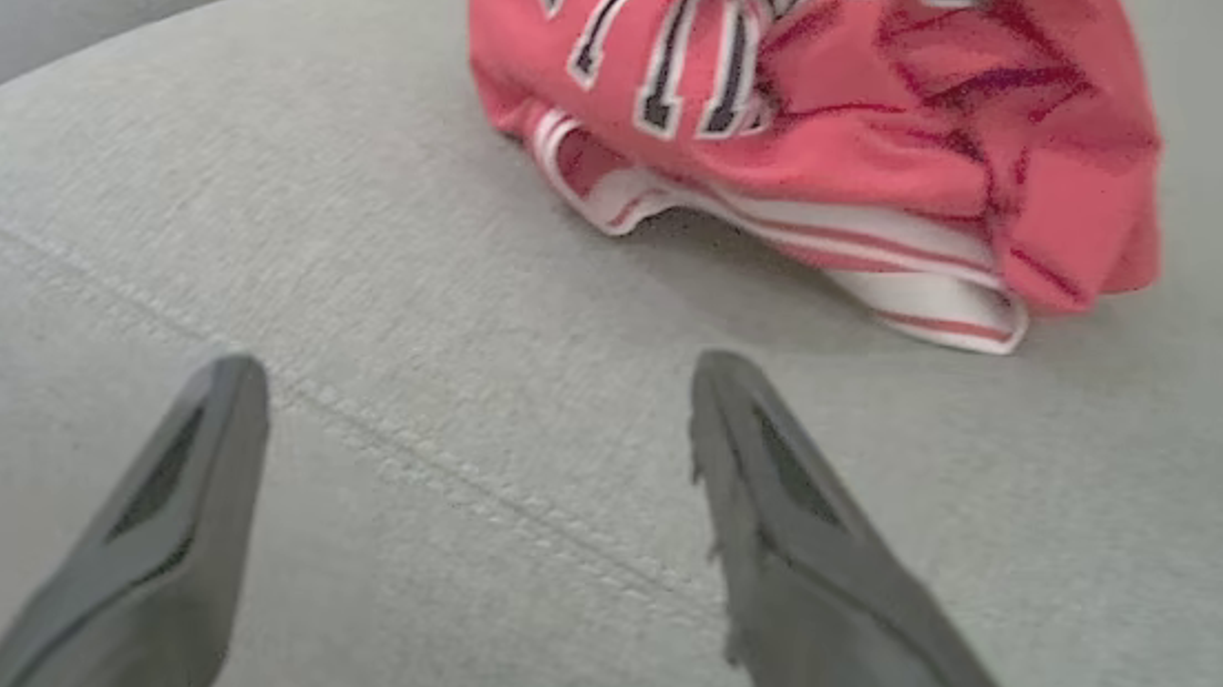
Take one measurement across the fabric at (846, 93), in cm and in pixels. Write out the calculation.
Real size: about 16.9 cm
Edge pixels: (554, 187), (1118, 7)
Apparent size = sqrt((1118 - 554)^2 + (187 - 7)^2) = 592 px
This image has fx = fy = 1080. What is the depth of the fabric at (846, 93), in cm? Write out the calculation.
Depth = focal length * real size / apparent size = 1080 * 16.9 / 592 = 30.8 cm
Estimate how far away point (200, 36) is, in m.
0.46
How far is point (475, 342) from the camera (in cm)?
32.5
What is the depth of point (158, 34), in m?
0.47
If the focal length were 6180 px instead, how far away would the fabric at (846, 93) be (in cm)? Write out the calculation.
Depth = focal length * real size / apparent size = 6180 * 16.9 / 592 = 176.4 cm
